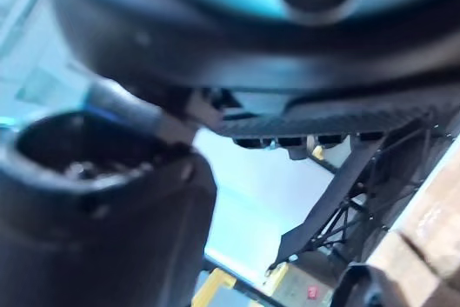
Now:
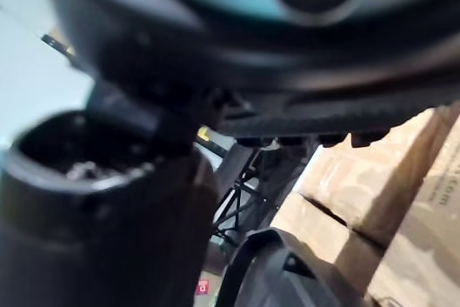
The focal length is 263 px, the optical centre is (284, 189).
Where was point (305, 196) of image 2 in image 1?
[403, 237]
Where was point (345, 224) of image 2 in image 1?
[436, 274]
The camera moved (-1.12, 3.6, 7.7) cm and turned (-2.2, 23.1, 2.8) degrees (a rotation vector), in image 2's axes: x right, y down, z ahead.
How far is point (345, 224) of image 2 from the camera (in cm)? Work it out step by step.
Match in image 1: (436, 274)
Lens distortion: small
Corrected for the turn = (436, 274) rotated by (2.2, -23.1, -2.8) degrees = (318, 249)
Shift in x = 318 - 345 = -27 px
Pixels from centre = 318 - 284 = 34 px
Depth = (focal length * move right - pixels from centre * move ahead) / shift = (263 * (-1.12) - 34 * 7.7) / (-27) = (-294.56 - 261.8) / (-27) = -556.36 / (-27) = 20.6 cm
